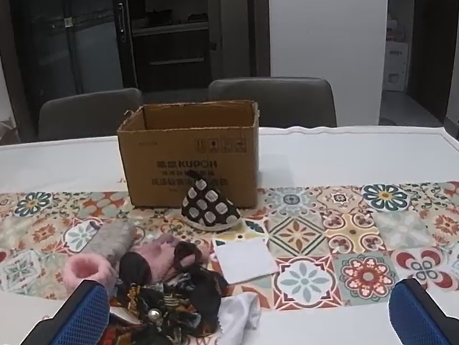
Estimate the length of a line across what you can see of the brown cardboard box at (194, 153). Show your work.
Actual span ~ 23.1 cm
Endpoints: (120, 153), (258, 153)
Apparent span = 258 - 120 = 138 px
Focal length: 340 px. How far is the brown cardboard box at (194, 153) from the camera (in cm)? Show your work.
Depth = focal length * actual span / apparent span = 340 * 23.1 / 138 = 56.9 cm
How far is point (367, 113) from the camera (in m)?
1.728
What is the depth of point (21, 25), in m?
1.523
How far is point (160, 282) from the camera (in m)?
0.437
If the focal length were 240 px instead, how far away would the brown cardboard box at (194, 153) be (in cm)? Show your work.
Depth = focal length * actual span / apparent span = 240 * 23.1 / 138 = 40.2 cm
